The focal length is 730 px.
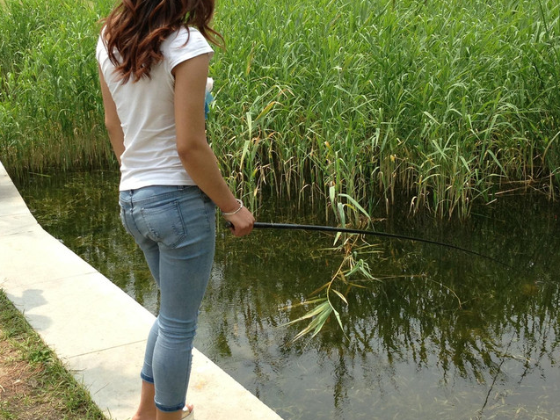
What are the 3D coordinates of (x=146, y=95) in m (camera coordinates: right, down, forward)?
(-0.34, -0.29, 1.81)

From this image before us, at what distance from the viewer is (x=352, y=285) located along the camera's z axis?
13.0ft

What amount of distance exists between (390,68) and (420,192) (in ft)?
2.78

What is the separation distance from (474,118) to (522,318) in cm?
161

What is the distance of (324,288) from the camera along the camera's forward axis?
155 inches

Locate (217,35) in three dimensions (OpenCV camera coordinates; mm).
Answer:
(-171, -477, 1964)

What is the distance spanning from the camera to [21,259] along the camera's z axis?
381 centimetres

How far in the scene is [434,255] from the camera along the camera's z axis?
4.39m

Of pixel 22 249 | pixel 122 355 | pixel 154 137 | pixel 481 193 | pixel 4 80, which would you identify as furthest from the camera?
pixel 4 80

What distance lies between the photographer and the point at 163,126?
183 centimetres

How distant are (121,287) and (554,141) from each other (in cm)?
309

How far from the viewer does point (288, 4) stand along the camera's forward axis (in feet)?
20.9

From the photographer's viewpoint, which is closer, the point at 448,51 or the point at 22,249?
the point at 22,249

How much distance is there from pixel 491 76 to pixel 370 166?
3.38 ft

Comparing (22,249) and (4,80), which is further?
(4,80)

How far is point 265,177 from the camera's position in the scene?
5503mm

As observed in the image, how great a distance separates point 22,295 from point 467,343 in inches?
81.5

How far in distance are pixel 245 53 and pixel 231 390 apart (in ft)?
11.4

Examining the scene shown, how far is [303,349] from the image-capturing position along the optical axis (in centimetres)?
335

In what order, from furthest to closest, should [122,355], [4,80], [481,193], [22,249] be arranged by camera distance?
1. [4,80]
2. [481,193]
3. [22,249]
4. [122,355]

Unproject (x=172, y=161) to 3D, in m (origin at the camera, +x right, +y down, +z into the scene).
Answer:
(-0.27, -0.12, 1.83)

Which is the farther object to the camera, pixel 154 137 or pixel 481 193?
pixel 481 193

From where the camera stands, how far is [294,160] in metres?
5.38
